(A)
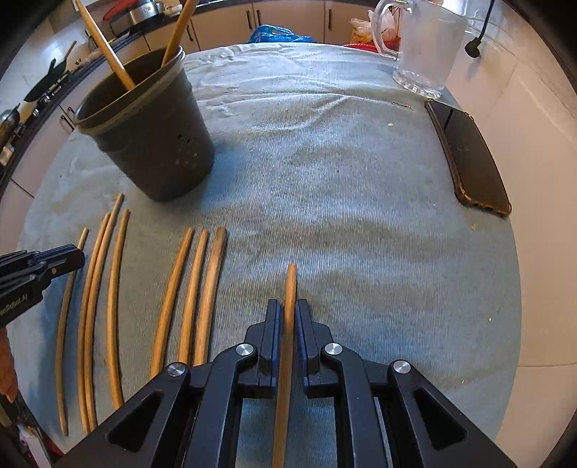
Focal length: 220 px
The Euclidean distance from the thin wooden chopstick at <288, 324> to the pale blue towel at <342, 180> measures 11 centimeters.
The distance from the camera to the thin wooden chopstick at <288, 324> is 12 centimeters.
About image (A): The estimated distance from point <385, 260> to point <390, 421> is 10 centimeters.
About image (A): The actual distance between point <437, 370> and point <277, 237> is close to 14 centimeters.
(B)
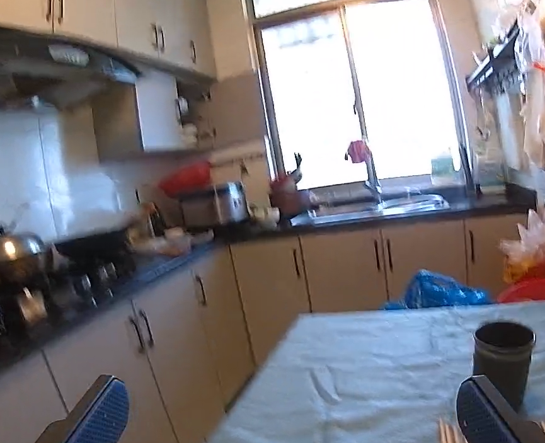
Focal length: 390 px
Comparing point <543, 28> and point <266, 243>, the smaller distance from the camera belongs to point <543, 28>.
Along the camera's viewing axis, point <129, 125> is 171 centimeters out.
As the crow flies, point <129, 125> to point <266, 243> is 86 centimeters.
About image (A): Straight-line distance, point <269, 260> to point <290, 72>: 25 centimeters.
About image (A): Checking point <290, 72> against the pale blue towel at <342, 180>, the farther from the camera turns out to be point <290, 72>.
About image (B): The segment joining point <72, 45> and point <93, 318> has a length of 94 centimeters.
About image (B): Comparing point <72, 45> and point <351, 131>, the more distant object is point <351, 131>.
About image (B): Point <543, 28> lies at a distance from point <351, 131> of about 167 centimeters.
